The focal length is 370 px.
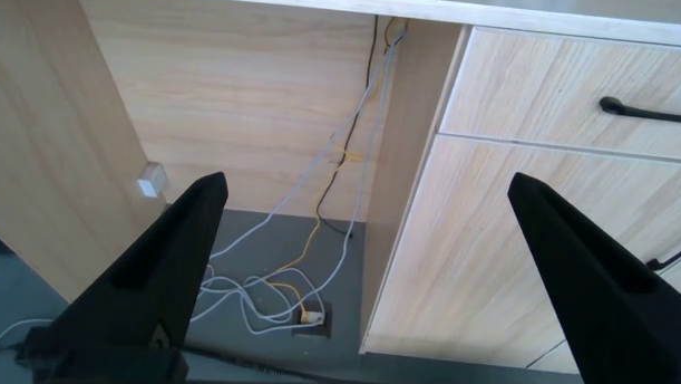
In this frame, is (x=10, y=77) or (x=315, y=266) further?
(x=315, y=266)

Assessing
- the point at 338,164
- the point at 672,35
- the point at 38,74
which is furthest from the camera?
the point at 338,164

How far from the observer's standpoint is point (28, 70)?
773 mm

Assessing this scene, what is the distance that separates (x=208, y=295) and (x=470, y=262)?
2.840 ft

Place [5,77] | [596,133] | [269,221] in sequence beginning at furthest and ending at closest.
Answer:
[269,221] > [5,77] > [596,133]

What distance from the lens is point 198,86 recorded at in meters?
1.011

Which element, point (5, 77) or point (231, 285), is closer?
point (5, 77)

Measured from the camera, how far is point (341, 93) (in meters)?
0.976

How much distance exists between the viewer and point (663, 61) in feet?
1.080

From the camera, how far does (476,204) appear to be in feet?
1.615

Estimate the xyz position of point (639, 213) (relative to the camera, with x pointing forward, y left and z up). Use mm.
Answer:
(478, -388, -28)

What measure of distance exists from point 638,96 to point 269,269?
1.070 m

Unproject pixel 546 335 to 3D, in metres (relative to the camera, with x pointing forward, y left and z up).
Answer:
(0.789, -0.444, -0.308)

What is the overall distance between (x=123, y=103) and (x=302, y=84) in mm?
529

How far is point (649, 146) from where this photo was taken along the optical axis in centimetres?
39.7

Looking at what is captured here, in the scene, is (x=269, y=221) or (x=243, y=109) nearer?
(x=243, y=109)

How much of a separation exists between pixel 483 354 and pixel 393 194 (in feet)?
1.720

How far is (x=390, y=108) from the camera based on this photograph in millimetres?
916

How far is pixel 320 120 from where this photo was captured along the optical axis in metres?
1.045

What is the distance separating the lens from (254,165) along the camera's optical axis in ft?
3.960

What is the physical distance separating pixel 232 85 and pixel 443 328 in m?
0.798

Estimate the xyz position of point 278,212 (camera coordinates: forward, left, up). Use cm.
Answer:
(136.1, 22.3, -7.8)

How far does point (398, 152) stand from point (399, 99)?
131 millimetres
